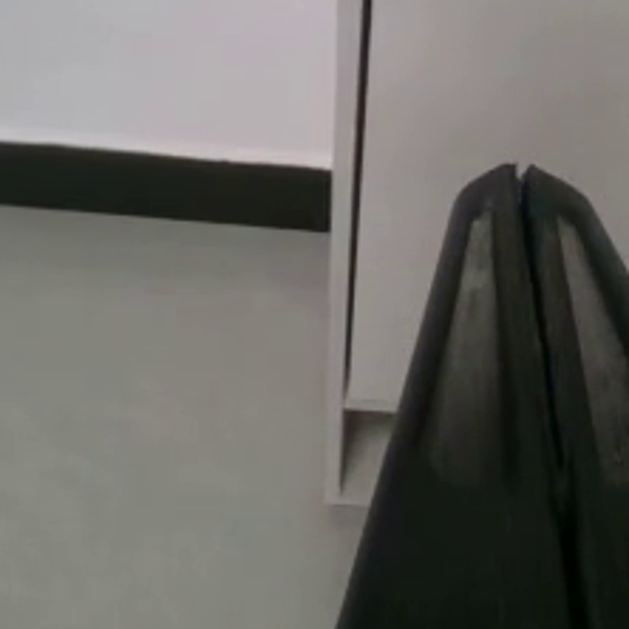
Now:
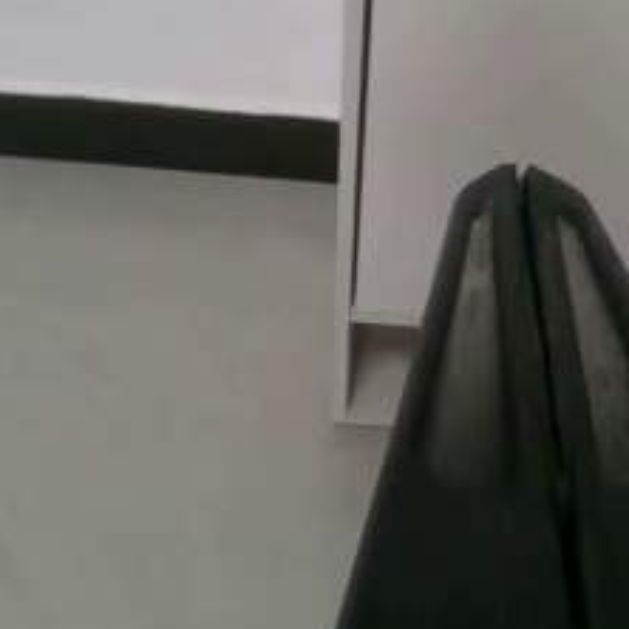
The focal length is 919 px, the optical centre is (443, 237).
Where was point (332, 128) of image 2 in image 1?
[325, 177]
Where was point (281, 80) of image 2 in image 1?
[273, 128]
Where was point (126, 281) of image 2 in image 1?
[105, 344]
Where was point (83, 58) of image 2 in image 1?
[61, 104]
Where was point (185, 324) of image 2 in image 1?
[167, 392]
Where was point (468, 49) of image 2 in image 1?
[470, 141]
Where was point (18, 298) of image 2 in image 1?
out of view
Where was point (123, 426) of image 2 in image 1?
[98, 507]
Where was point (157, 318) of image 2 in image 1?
[137, 385]
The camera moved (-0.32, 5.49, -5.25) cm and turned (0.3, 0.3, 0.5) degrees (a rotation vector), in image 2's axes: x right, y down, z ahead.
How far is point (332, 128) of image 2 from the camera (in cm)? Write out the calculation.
In image 1: (325, 177)
Lens distortion: small
Without the rotation = (325, 177) rotated by (-0.3, -0.3, -0.5) degrees = (320, 183)
Shift in y = 183 − 128 = 55 px
Pixels from centre = 183 − 237 = -54 px
Depth = (focal length × move down − pixels from centre × move ahead) ÷ shift = (919 × 5.49 − (-54) × (-5.25)) ÷ 55 = (5045.31 − 283.5) ÷ 55 = 4761.81 ÷ 55 = 86.6 cm
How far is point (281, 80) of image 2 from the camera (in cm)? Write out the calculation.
In image 1: (273, 128)
Lens distortion: small
Without the rotation = (273, 128) rotated by (-0.3, -0.3, -0.5) degrees = (267, 134)
Shift in y = 134 − 80 = 54 px
Pixels from centre = 134 − 237 = -103 px
Depth = (focal length × move down − pixels from centre × move ahead) ÷ shift = (919 × 5.49 − (-103) × (-5.25)) ÷ 54 = (5045.31 − 540.75) ÷ 54 = 4504.56 ÷ 54 = 83.4 cm
